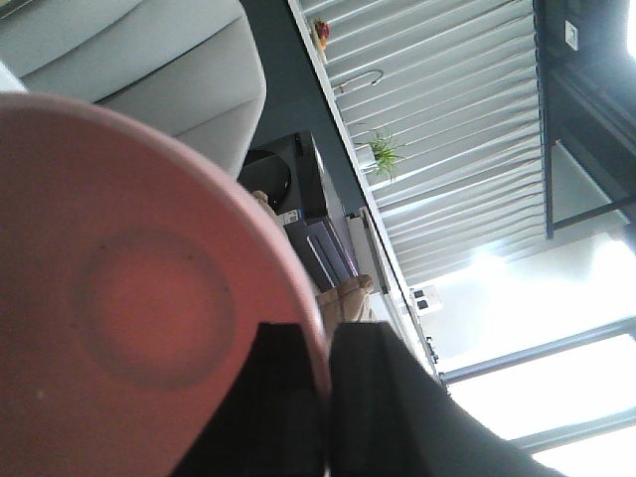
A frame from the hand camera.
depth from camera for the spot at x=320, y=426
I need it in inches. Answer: 3.3 in
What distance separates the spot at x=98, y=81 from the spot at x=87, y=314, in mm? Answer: 855 mm
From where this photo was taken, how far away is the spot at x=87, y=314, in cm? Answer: 16.9 cm
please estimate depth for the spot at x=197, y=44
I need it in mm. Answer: 955 mm
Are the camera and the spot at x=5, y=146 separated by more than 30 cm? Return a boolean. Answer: false
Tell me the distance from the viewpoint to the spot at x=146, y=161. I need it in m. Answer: 0.135 m
